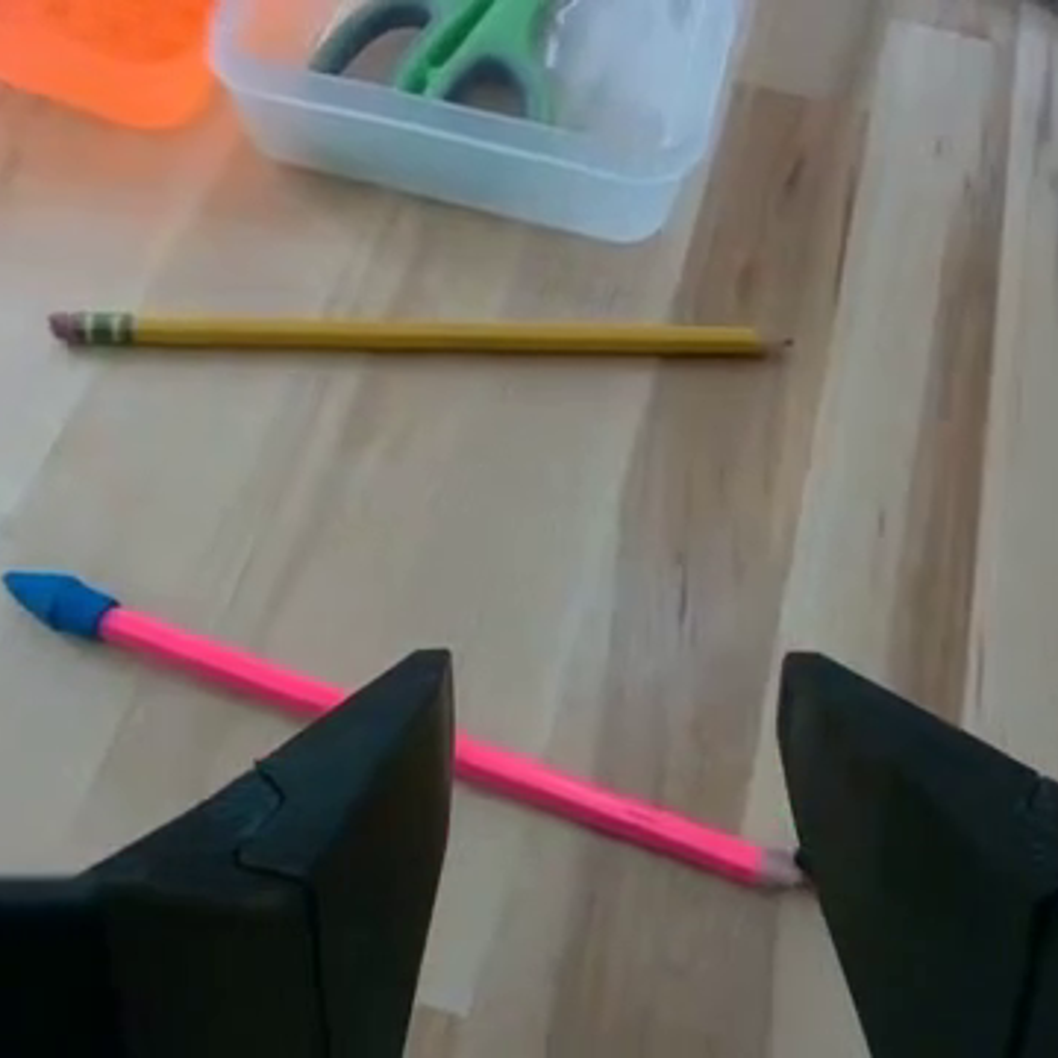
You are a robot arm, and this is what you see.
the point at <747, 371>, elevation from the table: 0.000 metres
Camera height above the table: 0.202 metres
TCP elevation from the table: 0.096 metres
